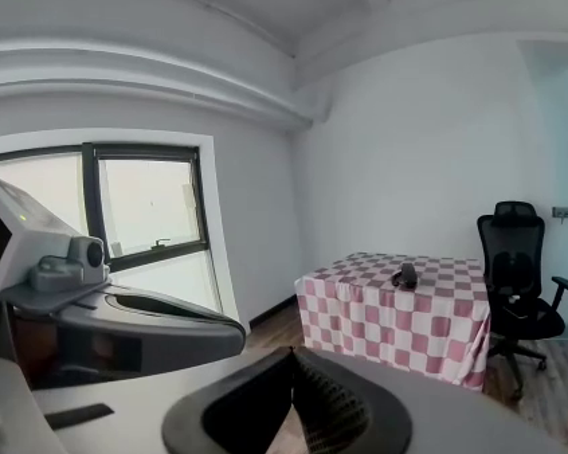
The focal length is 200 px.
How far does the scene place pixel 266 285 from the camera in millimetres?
1969

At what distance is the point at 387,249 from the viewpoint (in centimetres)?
173.4

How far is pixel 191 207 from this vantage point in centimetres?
176.3

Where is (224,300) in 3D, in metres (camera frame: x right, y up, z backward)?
(-0.558, -0.678, -1.788)

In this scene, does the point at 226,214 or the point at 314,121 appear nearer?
the point at 226,214

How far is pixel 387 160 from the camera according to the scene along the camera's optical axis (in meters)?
1.659

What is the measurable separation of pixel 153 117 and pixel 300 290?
1.522m

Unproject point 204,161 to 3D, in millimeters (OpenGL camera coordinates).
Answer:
(-692, 576, -1701)

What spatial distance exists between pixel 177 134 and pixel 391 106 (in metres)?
1.798

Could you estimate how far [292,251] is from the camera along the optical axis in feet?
7.468

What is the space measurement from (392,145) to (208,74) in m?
1.551

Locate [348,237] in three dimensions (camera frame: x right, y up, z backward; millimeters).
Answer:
(653, -97, -1994)

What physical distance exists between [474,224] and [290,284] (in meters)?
1.875

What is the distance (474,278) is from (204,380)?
103.6 centimetres

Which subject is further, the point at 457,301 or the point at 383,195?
the point at 383,195

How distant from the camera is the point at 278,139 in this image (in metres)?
2.194

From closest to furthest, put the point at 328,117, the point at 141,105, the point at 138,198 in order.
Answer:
the point at 141,105, the point at 138,198, the point at 328,117

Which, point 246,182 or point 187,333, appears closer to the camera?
point 187,333

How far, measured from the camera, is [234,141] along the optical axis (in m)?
1.752

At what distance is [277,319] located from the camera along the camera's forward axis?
2.042 meters

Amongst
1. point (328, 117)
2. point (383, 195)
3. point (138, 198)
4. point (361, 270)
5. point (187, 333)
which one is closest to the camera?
point (187, 333)

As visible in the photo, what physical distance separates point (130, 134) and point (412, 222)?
2303mm

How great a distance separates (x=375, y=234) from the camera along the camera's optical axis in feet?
5.915
